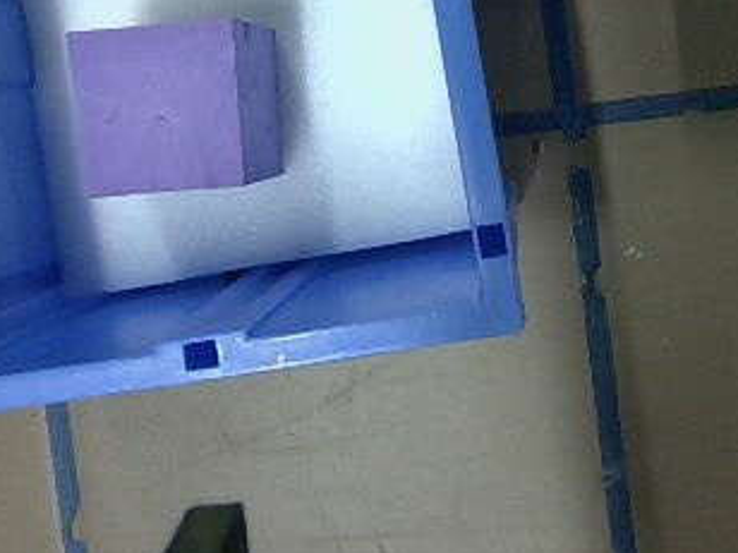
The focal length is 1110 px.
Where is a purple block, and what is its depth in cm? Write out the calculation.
Location: (176, 101)
Endpoints: (75, 115), (276, 98)
Size in the image = sqrt((276 - 75)^2 + (115 - 98)^2) = 202 px
Actual size: about 7.2 cm
Distance = focal length * actual size / size in the image = 1110 * 7.2 / 202 = 39.6 cm
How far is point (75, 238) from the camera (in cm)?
44.2
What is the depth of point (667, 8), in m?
0.466
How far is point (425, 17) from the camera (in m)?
0.438
